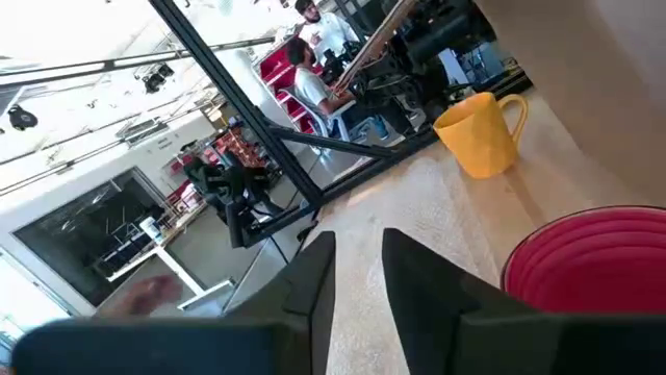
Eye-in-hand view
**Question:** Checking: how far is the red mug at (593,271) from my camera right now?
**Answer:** The camera is 19 cm from the red mug at (593,271).

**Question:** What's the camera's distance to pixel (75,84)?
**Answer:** Somewhere near 340 cm.

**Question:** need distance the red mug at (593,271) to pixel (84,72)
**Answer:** The distance is about 416 cm.

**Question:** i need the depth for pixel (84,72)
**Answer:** Approximately 326 cm.

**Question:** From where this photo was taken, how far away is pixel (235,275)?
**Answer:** It's about 343 cm away.

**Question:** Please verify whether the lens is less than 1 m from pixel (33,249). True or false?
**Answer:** false

